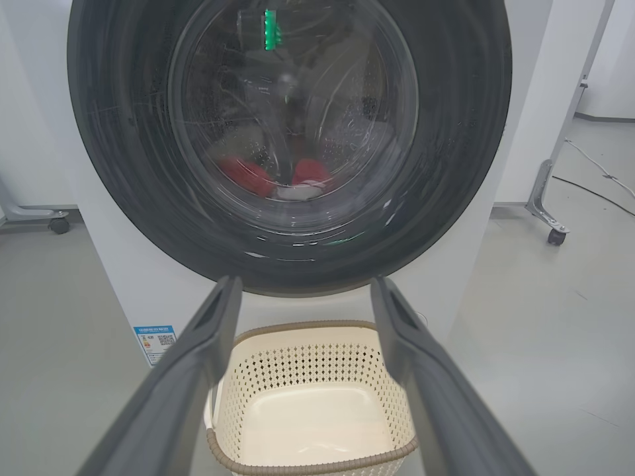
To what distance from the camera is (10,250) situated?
2.934 feet

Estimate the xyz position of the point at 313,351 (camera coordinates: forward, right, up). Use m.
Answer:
(0.537, -0.006, -0.189)

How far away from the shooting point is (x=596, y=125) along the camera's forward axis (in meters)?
2.439

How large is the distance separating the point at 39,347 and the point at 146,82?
2.013 feet

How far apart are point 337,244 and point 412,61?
0.756ft

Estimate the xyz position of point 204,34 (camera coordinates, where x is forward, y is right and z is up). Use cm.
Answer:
(33.5, -12.1, 21.8)

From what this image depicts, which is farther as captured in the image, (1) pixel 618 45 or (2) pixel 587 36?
(1) pixel 618 45

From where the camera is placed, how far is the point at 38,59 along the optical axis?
0.305 m

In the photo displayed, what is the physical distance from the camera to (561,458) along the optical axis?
47.5cm

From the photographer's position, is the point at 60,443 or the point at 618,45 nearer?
the point at 60,443

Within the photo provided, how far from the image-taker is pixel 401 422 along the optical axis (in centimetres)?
45.9

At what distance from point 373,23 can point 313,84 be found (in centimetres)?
10.6

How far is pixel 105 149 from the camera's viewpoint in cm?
33.0

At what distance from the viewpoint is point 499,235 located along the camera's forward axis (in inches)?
40.72

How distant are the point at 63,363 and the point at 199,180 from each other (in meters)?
0.492

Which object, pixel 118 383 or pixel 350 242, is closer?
pixel 350 242

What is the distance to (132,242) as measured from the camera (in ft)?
1.408
